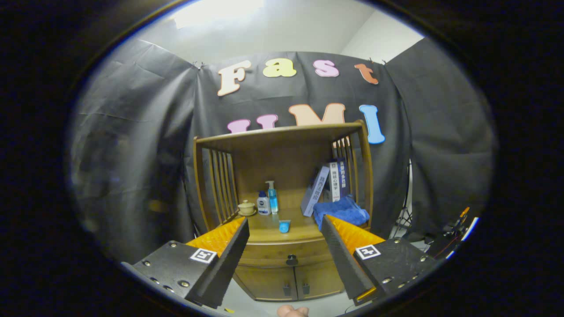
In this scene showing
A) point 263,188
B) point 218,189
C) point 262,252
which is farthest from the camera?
point 263,188

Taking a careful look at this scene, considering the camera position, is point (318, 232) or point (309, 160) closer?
point (318, 232)

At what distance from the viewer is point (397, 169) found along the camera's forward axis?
840 mm

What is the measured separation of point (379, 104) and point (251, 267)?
4.525ft

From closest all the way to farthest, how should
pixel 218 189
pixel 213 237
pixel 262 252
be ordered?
pixel 213 237 < pixel 262 252 < pixel 218 189

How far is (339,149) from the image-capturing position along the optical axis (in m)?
0.67

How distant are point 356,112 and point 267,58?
865mm

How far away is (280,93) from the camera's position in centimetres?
84.0

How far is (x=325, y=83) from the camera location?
86.2 centimetres

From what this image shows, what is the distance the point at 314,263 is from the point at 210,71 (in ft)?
4.96

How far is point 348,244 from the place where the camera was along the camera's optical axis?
0.08 m

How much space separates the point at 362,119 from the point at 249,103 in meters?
0.77

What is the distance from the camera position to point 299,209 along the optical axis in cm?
71.1

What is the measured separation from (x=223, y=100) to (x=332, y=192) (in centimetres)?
91.7

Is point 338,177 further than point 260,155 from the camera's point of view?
No

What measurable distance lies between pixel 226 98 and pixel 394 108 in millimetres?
1300

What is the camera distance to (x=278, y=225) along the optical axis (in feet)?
1.73

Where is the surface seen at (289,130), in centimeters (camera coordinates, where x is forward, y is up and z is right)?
(43.1, 11.7, 1.2)

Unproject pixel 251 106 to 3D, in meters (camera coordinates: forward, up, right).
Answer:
(0.826, 0.421, -0.217)

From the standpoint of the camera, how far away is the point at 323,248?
37.4cm

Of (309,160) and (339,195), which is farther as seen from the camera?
(309,160)

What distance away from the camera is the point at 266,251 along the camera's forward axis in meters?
0.38

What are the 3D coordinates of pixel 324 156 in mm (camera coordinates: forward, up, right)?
(771, 50, 215)
